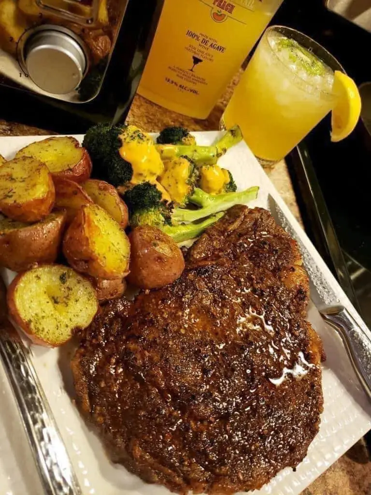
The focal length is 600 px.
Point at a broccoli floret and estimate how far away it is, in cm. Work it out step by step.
Location: (160, 212)
Edges: (123, 195), (201, 232)
Size in pixels = √((201 − 123)² + (232 − 195)²) = 86 px
Real size ≈ 6.3 cm
Depth = focal length × real size ÷ size in pixels = 600 × 6.3 ÷ 86 = 44.0 cm
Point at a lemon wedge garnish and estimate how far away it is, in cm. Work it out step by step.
Location: (344, 106)
Edges: (340, 140), (346, 75)
Size in pixels = √((346 − 340)² + (140 − 75)²) = 65 px
Real size ≈ 5.7 cm
Depth = focal length × real size ÷ size in pixels = 600 × 5.7 ÷ 65 = 52.6 cm
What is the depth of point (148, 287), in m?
0.415
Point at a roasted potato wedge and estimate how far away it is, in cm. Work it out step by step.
Location: (51, 303)
Edges: (7, 300), (97, 306)
Size in pixels = √((97 − 7)² + (306 − 300)²) = 90 px
Real size ≈ 5.5 cm
Depth = focal length × real size ÷ size in pixels = 600 × 5.5 ÷ 90 = 36.7 cm
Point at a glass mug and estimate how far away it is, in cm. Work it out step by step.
Location: (282, 93)
Edges: (255, 155), (307, 36)
Size in pixels = √((307 − 255)² + (155 − 36)²) = 130 px
Real size ≈ 12.0 cm
Depth = focal length × real size ÷ size in pixels = 600 × 12.0 ÷ 130 = 55.4 cm
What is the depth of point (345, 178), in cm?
67.3
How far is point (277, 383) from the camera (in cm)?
41.2
